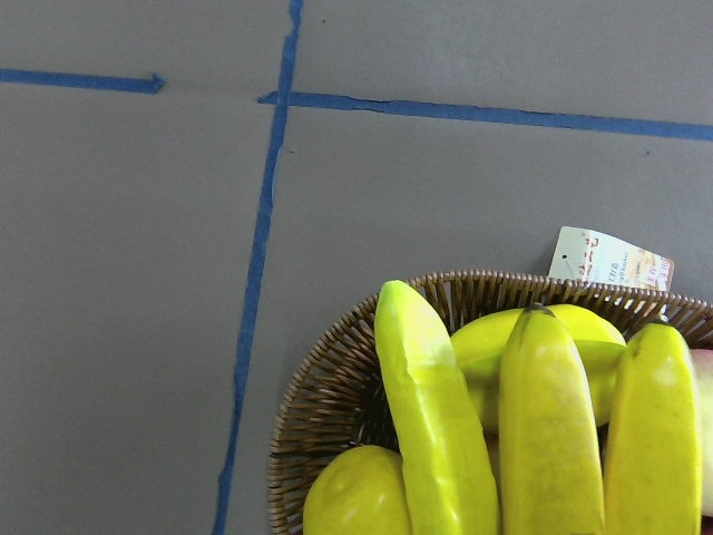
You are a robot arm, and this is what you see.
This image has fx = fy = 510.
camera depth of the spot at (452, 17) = 0.355 metres
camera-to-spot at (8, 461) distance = 0.349 metres
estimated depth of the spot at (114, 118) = 0.368 metres
